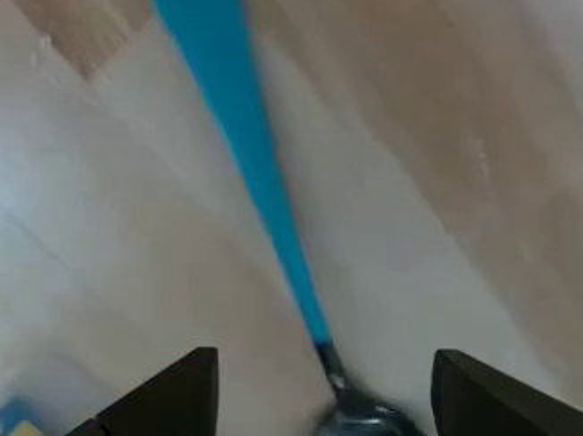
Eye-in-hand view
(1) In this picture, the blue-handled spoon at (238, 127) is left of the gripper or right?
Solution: Left
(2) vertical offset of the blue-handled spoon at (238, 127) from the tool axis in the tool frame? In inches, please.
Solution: Up: 1.6 in
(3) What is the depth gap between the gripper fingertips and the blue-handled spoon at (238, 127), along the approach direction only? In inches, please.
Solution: ~1.4 in
